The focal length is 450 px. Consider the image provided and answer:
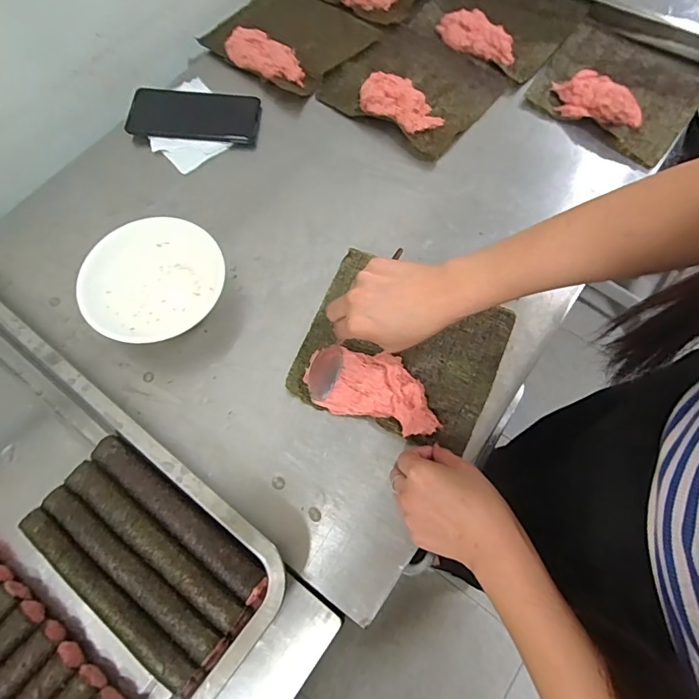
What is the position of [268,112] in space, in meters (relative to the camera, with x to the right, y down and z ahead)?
(-0.108, -0.317, 0.606)

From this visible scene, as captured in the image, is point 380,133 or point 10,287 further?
point 380,133

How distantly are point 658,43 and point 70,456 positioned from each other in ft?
2.98

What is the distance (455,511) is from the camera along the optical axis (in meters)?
0.35

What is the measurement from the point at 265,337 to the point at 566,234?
0.31 metres

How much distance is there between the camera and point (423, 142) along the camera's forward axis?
1.905 ft

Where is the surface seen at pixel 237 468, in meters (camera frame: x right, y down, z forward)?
(-0.108, 0.115, 0.437)

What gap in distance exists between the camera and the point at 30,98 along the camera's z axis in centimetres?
56.0

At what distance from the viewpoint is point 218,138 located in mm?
584

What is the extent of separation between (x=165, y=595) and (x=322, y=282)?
13.24 inches

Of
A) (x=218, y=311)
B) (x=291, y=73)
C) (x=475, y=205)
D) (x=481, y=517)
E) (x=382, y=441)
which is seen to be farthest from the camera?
(x=291, y=73)

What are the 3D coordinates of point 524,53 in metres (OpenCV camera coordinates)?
(0.245, -0.415, 0.635)

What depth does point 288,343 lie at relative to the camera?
0.49 metres

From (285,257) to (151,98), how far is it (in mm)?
291

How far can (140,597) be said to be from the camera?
14.76 inches

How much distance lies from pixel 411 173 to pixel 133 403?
42.4 centimetres

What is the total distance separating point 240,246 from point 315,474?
278 mm

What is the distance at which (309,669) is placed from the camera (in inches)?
15.14

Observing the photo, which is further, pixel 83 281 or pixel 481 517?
pixel 83 281

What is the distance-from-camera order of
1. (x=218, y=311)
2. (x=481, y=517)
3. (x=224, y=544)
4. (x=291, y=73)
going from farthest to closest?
(x=291, y=73)
(x=218, y=311)
(x=224, y=544)
(x=481, y=517)

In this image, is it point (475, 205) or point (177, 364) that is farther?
point (475, 205)

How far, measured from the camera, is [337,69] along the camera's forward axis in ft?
2.05

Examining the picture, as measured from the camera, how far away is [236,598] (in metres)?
0.38
